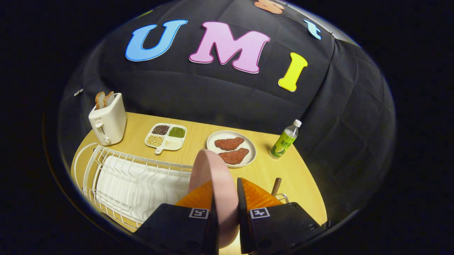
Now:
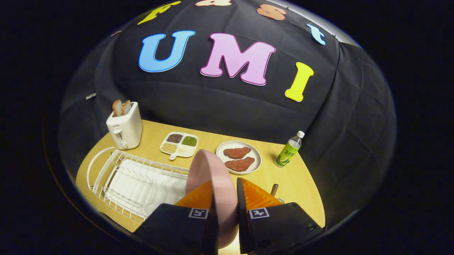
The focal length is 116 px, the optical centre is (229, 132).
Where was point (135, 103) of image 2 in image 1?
[119, 94]
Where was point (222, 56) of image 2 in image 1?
[214, 42]
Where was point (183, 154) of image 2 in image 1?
[170, 147]
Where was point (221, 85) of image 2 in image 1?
[211, 72]
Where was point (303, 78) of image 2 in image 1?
[296, 68]
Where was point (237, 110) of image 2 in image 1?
[228, 98]
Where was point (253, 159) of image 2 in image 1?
[247, 150]
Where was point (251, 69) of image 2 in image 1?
[244, 56]
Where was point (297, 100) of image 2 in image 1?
[290, 90]
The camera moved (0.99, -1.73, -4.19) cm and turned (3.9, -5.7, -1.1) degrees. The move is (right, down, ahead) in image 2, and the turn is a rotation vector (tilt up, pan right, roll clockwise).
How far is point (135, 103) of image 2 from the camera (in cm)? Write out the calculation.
Match in image 1: (119, 94)
Lens distortion: too large to triangulate
Estimated depth ≈ 39.5 cm
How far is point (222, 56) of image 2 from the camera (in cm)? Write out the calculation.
Match in image 1: (214, 42)
Lens distortion: too large to triangulate
Estimated depth ≈ 43.0 cm
